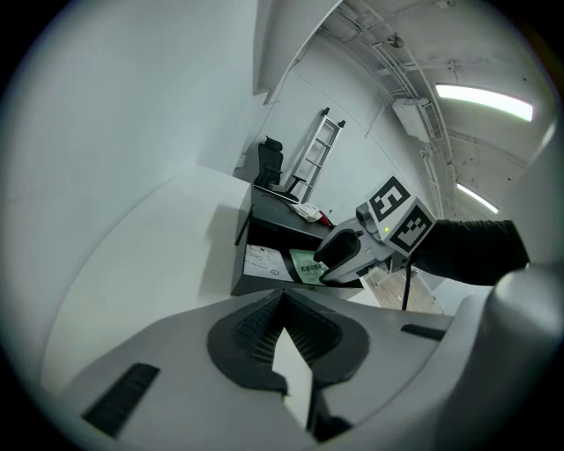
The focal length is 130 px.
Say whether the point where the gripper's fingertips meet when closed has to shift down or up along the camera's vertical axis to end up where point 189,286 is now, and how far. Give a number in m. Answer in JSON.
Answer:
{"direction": "down", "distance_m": 0.029}

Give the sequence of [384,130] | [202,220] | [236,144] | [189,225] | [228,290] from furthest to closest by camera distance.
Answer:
[384,130] → [236,144] → [202,220] → [189,225] → [228,290]

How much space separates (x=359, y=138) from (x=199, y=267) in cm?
300.0

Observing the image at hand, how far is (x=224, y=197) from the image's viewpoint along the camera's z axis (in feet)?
1.192

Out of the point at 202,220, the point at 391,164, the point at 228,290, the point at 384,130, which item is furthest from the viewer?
the point at 391,164

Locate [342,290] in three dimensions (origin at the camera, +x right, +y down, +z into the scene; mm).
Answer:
(107, 119, 213)

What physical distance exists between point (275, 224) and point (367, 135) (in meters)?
3.007

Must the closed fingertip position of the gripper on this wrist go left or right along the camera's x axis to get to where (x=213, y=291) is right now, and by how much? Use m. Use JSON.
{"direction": "left", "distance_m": 0.103}

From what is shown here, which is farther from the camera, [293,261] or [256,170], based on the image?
[256,170]

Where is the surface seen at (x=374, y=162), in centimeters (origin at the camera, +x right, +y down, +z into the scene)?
(197.3, -134.0, 238.8)

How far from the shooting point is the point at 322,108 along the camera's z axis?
1712mm

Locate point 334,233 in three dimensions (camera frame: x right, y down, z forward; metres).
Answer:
(0.100, 0.019, 0.247)

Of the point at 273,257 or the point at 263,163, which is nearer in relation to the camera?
the point at 273,257

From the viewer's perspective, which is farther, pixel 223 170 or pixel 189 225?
pixel 223 170

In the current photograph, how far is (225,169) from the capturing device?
1.384 metres

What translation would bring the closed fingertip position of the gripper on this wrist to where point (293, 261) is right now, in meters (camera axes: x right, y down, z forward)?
(0.015, 0.022, 0.155)

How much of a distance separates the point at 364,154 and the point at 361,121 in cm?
64.4

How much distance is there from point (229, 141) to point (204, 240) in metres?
1.185

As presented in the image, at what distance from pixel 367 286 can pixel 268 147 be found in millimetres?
2000

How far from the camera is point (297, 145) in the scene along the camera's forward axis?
6.575ft

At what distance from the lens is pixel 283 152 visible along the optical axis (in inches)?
79.81

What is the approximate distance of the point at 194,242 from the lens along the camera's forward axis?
0.201 meters

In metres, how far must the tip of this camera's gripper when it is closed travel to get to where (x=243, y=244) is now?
0.104

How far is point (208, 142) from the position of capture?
0.494m

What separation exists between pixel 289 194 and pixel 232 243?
5.964 ft

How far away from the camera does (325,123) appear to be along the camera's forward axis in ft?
6.068

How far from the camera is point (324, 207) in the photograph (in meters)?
2.806
